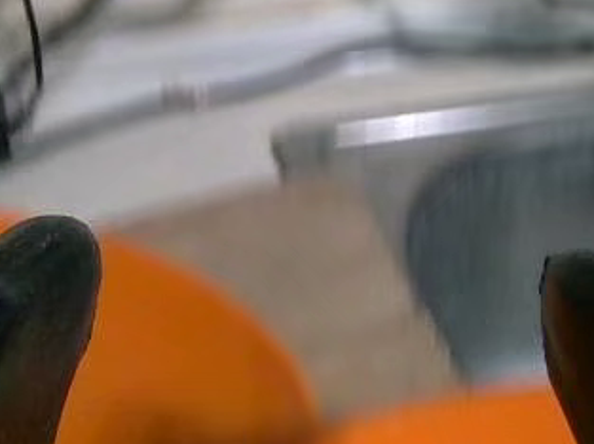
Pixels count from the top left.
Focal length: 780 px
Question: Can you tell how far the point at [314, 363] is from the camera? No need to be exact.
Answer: About 11 in

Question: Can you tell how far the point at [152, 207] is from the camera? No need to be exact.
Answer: About 14 in

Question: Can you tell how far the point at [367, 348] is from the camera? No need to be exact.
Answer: About 11 in

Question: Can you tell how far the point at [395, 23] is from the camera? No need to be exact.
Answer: About 19 in

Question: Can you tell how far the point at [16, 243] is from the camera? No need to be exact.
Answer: About 4 in

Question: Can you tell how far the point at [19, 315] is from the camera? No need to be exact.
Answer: About 3 in

